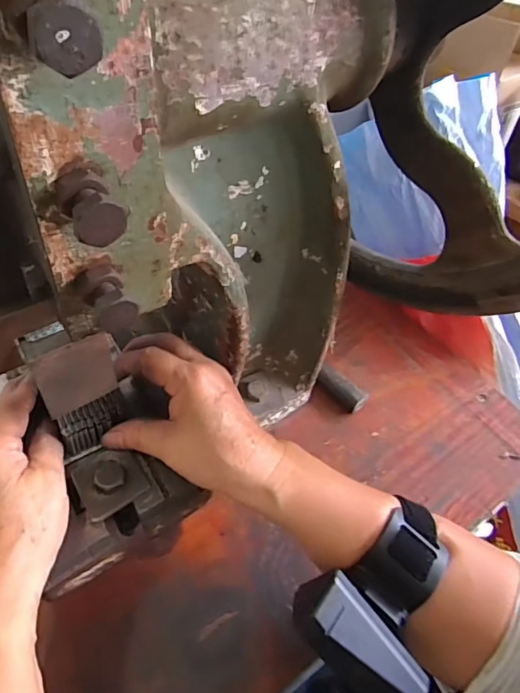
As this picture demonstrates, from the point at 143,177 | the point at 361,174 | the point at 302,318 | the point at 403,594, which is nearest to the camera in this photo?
the point at 143,177

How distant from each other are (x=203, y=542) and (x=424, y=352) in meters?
0.300

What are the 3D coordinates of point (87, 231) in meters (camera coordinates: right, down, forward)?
(-0.055, -0.037, 0.144)

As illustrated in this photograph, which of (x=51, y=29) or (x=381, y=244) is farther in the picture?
(x=381, y=244)

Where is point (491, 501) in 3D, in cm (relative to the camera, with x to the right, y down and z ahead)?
(19.1, 12.3, 44.2)

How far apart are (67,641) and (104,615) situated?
2.7cm

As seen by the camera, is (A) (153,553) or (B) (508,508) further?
(B) (508,508)

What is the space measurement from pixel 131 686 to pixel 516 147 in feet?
2.754

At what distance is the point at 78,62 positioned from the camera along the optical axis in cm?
10.5

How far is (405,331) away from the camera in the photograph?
545mm

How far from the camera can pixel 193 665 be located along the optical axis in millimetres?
352

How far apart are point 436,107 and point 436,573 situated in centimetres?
41.8

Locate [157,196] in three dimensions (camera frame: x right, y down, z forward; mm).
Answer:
(-41, -61, 180)

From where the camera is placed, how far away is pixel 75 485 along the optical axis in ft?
1.020

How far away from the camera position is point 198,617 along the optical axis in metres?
0.370

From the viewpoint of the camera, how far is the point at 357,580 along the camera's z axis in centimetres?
29.8

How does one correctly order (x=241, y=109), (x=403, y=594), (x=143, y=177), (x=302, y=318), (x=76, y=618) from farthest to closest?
(x=302, y=318) → (x=76, y=618) → (x=403, y=594) → (x=241, y=109) → (x=143, y=177)

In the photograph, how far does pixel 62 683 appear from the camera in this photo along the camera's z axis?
1.106 ft

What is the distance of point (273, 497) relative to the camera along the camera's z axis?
293 millimetres

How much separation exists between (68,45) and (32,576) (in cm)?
25.4

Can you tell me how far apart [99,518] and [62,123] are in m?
0.243

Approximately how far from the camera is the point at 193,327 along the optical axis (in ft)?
1.231

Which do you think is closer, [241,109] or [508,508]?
[241,109]
